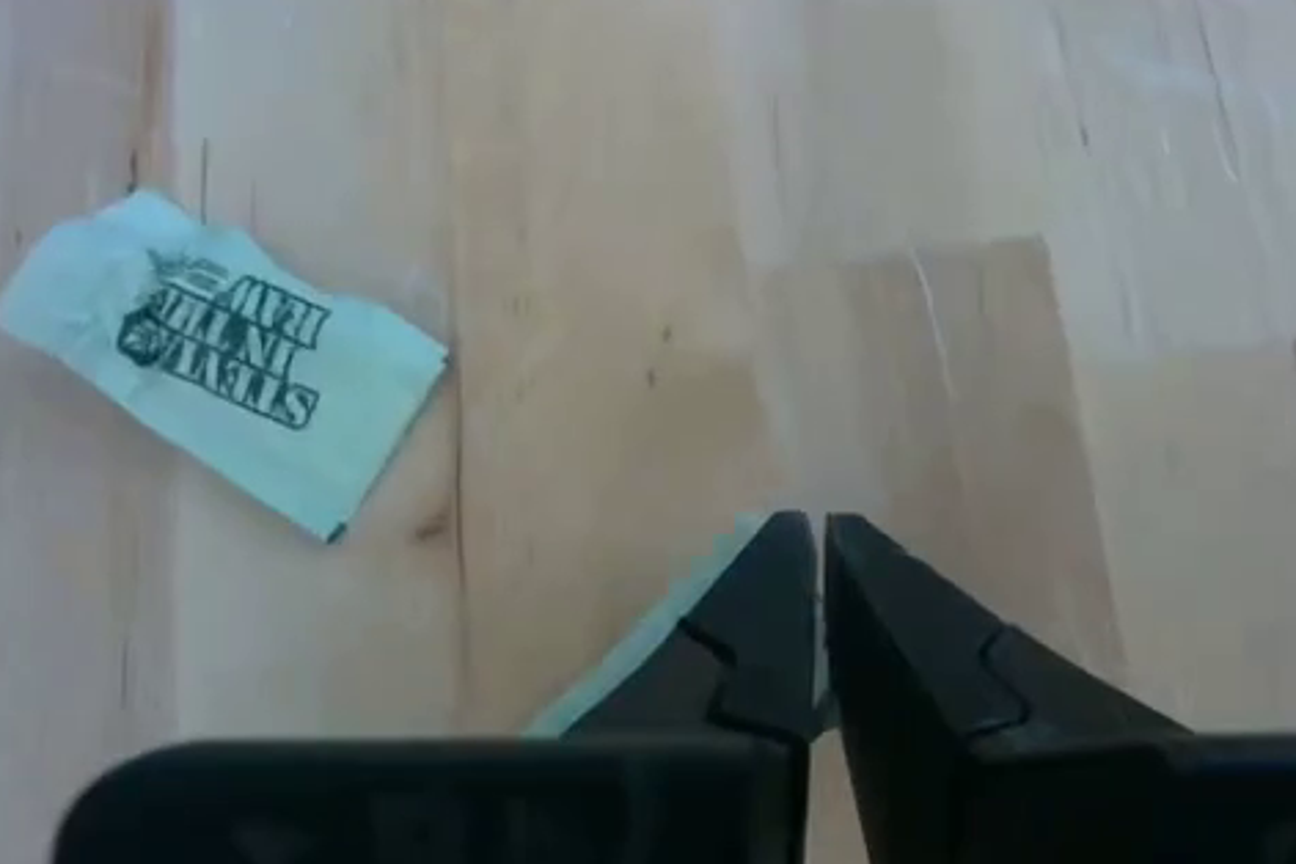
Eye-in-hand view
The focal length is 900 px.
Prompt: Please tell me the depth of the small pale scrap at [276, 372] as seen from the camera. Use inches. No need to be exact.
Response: Roughly 5 inches from the viewpoint.

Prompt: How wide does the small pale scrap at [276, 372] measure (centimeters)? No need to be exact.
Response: roughly 3 centimeters

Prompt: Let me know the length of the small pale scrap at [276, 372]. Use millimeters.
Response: I'd put the small pale scrap at [276, 372] at 57 millimeters.

